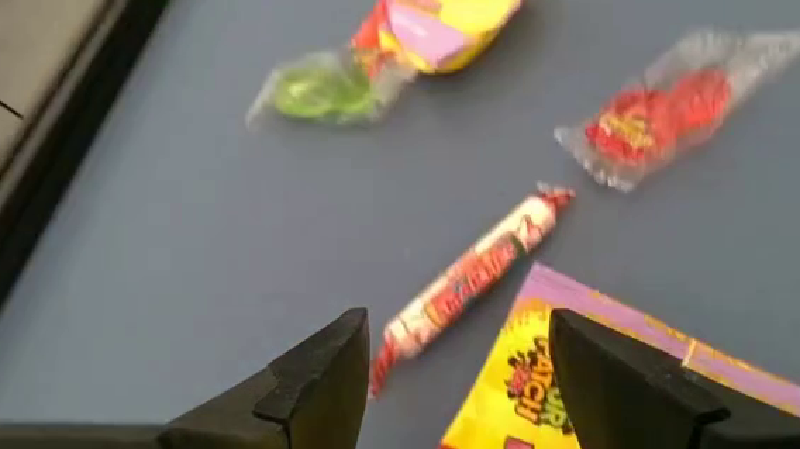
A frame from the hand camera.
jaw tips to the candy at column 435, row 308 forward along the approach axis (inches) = 1.0
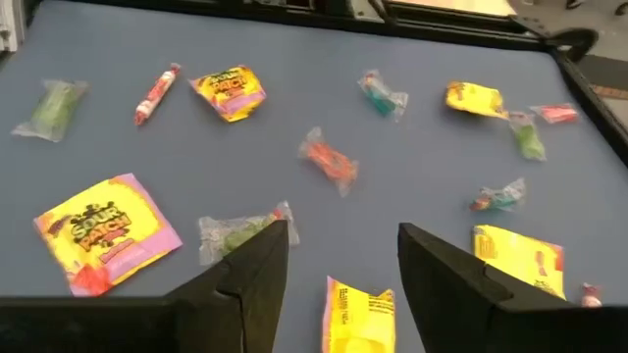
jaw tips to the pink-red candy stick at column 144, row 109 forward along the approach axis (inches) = 8.7
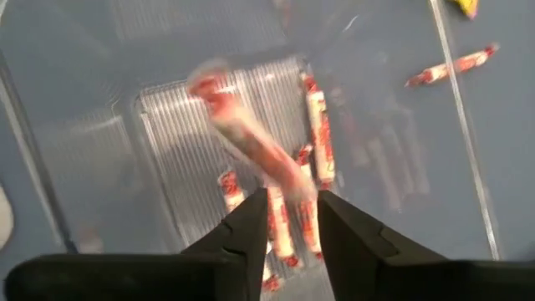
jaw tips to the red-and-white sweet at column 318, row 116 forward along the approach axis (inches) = 3.7
